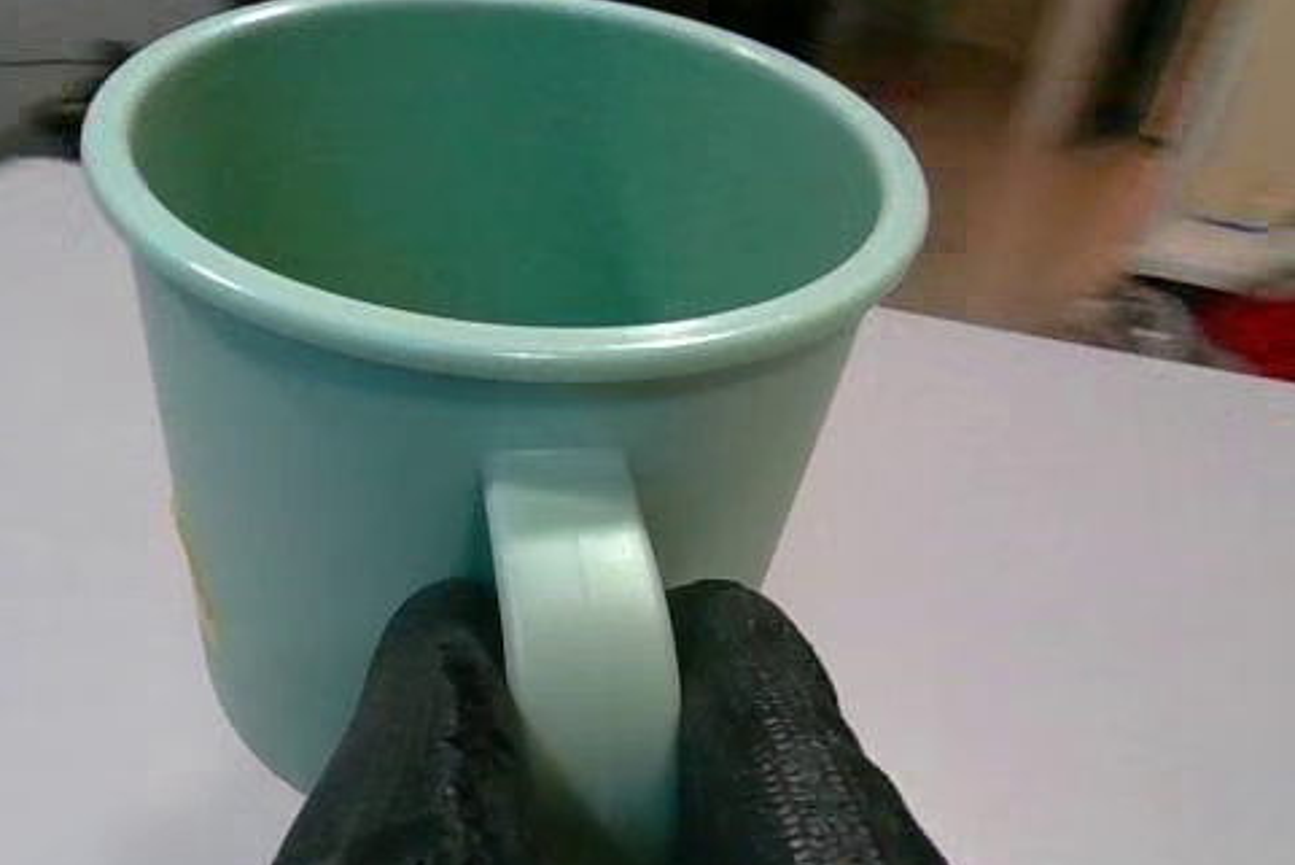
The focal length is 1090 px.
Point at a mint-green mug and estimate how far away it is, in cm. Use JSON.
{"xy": [507, 270], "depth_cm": 16.2}
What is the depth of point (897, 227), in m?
0.10
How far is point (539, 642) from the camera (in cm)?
7.6
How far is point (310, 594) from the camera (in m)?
0.11
